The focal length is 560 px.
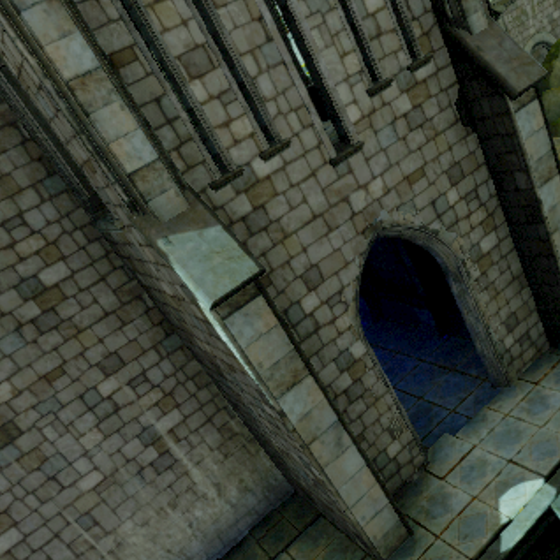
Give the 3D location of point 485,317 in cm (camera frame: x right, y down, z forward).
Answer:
(455, 85, 1185)

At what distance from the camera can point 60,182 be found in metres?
11.6

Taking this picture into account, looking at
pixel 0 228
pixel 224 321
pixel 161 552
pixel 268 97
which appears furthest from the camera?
pixel 161 552

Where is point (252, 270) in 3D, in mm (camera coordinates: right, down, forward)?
(-318, -86, 8133)

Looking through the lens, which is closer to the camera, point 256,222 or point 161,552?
point 256,222

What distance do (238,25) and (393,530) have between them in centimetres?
888

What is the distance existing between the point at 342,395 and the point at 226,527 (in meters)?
4.66

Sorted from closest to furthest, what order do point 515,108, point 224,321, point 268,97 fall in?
point 224,321, point 268,97, point 515,108

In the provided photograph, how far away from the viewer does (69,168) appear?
11.1m

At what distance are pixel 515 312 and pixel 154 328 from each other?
7.90m

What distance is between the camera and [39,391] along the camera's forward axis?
449 inches

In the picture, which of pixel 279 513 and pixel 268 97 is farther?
pixel 279 513

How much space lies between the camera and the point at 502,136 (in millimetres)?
10746

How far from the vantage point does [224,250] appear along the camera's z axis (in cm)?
825

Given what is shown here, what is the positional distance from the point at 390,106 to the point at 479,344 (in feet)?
17.9

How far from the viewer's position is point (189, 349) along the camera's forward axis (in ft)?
41.0

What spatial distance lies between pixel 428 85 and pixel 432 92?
0.14 meters

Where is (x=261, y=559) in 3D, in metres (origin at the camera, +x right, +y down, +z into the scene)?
(-0.37, 6.02, 11.66)

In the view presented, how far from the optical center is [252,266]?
26.8 ft

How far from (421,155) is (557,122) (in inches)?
908

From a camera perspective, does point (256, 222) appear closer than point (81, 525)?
Yes

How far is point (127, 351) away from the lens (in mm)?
11976

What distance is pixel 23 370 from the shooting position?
1134 centimetres
